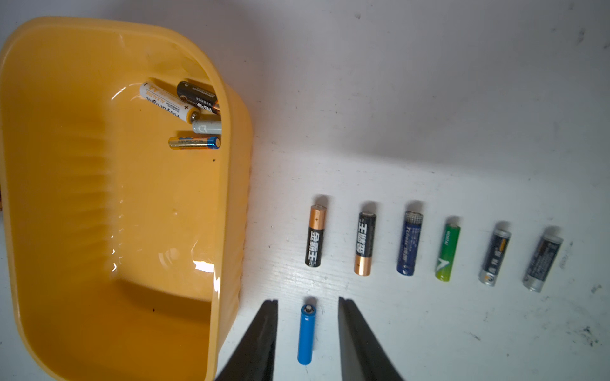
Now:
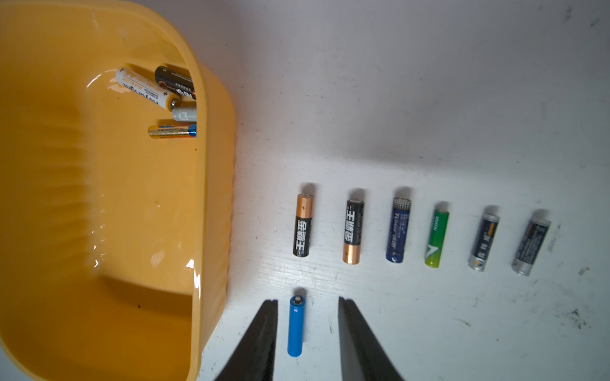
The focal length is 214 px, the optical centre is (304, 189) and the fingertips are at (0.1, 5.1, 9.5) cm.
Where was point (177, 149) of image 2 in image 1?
[196, 160]
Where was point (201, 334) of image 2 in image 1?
[218, 340]
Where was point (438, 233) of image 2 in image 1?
[449, 247]
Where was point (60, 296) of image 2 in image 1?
[80, 298]
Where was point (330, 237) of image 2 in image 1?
[341, 248]
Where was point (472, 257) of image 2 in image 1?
[482, 272]
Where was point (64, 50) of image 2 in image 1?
[93, 66]
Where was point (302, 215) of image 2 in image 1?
[315, 227]
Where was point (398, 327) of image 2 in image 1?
[407, 338]
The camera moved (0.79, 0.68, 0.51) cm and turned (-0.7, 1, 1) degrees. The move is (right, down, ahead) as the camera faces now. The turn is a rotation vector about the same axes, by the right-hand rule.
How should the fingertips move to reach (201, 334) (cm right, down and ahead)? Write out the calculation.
In image 1: (218, 340)
Lens distortion: small
With the camera's turn undone = (218, 340) rotated by (0.7, -1, -1) degrees = (217, 339)
Disparity in x = 217 - 201 = 16 px
Pixels from centre = 217 - 304 = -87 px
Depth = (focal length × move right - pixels from centre × move ahead) / disparity = (214 × 0.79 - (-87) × 0.51) / 16 = (169.06 - (-44.37)) / 16 = 213.43 / 16 = 13.3 cm
Right of the camera ≈ -6.4 cm
Down from the camera ≈ 8.4 cm
Offset = (right, down, depth) - fingertips = (-6.4, 8.4, 13.3) - (0.1, 5.1, 9.5) = (-6.5, 3.3, 3.8) cm
Would closing now pinch that exact spot? no
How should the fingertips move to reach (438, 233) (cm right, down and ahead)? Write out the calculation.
In image 1: (449, 247)
Lens distortion: small
With the camera's turn undone = (449, 247) rotated by (0.7, -1, -1) degrees = (444, 241)
Disparity in y = 241 - 233 = 8 px, too small to triangulate
Estimated depth ≈ 16.4 cm
Right of the camera ≈ 10.3 cm
Down from the camera ≈ 3.2 cm
Offset = (right, down, depth) - fingertips = (10.3, 3.2, 16.4) - (0.1, 5.1, 9.5) = (10.2, -1.9, 6.9) cm
Would closing now pinch that exact spot? no
